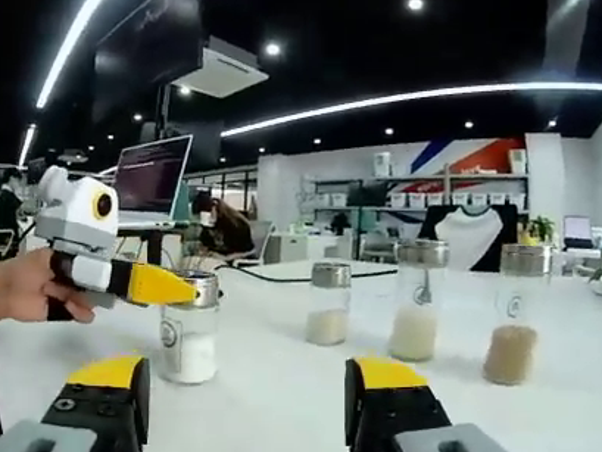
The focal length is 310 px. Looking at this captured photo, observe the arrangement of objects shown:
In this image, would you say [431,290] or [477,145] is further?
[477,145]

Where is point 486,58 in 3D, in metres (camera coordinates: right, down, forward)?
(2.341, -1.956, 2.869)

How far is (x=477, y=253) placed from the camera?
3.423ft

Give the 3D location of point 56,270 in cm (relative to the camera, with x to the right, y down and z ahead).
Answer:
(-19.0, 3.6, 18.8)

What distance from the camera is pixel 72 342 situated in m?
0.234

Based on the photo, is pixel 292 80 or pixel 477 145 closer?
pixel 292 80

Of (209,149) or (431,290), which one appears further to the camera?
(209,149)

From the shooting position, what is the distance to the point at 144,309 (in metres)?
0.387

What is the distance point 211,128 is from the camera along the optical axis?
6.581ft

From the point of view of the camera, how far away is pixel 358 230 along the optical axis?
3886mm

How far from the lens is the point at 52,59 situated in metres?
2.536

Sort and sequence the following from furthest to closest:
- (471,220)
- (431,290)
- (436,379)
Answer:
(471,220) > (431,290) > (436,379)

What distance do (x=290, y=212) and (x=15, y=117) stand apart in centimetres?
560.8

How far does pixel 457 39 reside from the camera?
105.35 inches

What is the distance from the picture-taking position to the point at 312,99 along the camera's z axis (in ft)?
14.889

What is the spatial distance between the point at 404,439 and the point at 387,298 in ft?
1.801

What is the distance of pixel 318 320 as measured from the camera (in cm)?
32.7

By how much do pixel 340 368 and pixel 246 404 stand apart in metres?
0.104

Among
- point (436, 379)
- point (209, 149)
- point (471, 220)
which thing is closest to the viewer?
point (436, 379)

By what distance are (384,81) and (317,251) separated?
8.189 feet

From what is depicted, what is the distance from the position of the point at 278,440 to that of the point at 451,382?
16.4cm

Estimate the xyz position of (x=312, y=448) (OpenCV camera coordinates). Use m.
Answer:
(0.013, 0.130, 0.150)

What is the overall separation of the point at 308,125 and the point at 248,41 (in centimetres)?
249.0
